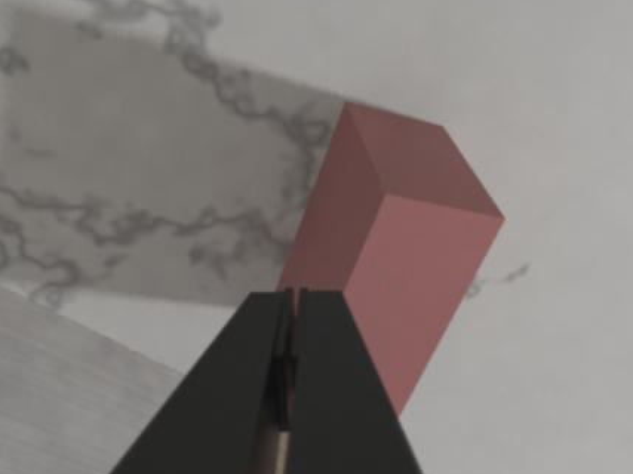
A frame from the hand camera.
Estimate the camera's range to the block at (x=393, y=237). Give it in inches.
5.7in
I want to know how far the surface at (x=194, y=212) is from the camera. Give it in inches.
7.5in
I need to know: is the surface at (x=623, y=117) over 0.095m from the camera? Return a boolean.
True
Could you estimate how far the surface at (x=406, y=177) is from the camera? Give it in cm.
14.9cm
